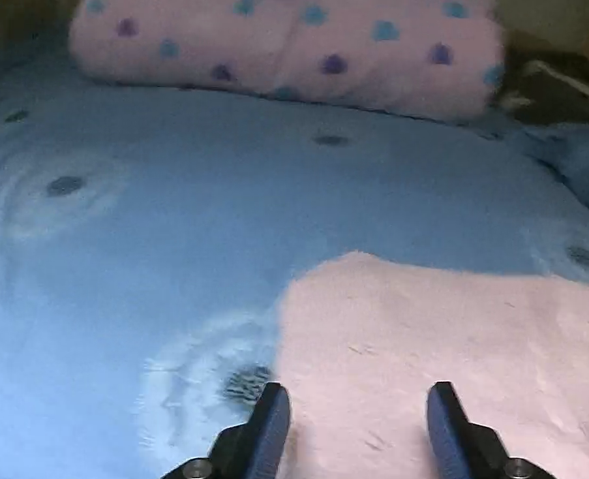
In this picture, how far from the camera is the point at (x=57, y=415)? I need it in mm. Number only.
182
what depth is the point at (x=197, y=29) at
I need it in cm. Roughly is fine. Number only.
63
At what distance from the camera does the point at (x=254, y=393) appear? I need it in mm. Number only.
212
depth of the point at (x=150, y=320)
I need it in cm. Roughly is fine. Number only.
25
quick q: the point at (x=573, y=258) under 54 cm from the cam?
Yes
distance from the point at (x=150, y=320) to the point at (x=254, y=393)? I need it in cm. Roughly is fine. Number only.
9
